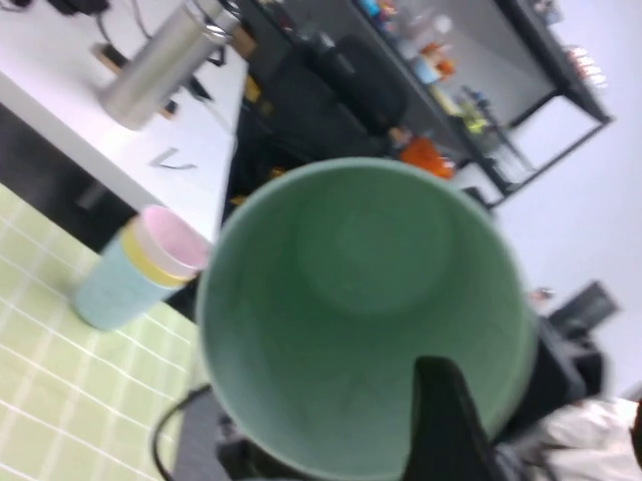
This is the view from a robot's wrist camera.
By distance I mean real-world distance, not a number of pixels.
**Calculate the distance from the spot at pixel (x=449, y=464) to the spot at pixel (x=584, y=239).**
Around 260.0 cm.

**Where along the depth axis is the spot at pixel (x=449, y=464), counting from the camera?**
Roughly 7.6 cm.

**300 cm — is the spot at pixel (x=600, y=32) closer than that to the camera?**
yes

